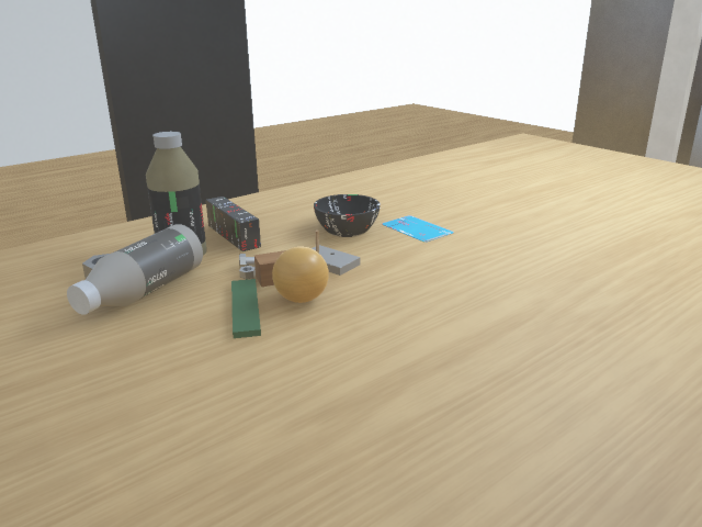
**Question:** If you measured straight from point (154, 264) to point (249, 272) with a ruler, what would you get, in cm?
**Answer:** ~10.4 centimeters

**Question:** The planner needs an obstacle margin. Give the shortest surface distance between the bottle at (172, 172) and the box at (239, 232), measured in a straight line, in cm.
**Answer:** ~3.1 centimeters

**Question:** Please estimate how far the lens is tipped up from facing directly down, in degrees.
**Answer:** ~66°

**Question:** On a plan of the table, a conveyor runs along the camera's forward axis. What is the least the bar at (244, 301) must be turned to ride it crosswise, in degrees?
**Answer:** ~79°

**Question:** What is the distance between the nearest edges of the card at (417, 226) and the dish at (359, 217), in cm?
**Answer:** ~1.8 centimeters

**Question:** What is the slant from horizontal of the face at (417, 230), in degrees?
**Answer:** ~0°

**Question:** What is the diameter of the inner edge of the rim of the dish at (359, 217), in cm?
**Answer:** ~8.0 centimeters

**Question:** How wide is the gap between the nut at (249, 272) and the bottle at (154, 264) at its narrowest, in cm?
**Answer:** ~4.5 centimeters

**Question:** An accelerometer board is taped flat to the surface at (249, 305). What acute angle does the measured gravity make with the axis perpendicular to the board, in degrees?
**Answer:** ~0°

